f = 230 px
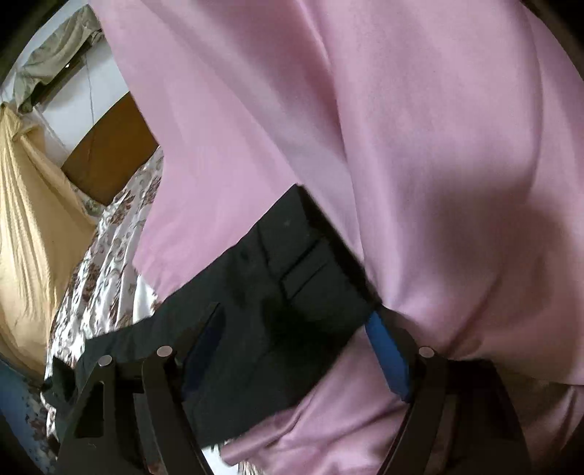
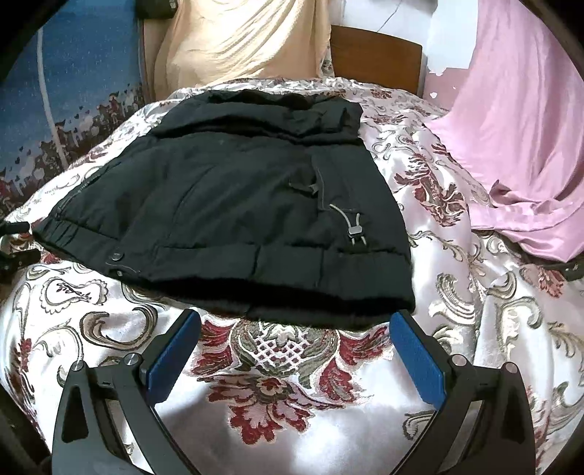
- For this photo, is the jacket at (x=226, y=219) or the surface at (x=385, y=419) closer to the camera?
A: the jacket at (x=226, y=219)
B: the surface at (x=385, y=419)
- B
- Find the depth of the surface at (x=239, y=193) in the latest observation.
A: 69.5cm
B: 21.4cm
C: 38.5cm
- B
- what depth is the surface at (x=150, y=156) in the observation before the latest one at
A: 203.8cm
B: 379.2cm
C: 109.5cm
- C
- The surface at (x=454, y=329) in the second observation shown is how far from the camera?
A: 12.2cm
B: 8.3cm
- A
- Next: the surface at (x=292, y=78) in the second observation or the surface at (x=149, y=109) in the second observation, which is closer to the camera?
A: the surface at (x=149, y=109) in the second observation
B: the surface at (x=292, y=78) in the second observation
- A
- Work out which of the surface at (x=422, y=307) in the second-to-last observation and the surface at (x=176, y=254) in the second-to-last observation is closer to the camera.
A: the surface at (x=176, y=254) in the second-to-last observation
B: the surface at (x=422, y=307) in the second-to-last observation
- B
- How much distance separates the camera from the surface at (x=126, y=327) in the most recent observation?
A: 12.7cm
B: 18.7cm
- A
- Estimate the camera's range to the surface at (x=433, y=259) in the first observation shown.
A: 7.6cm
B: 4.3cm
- A
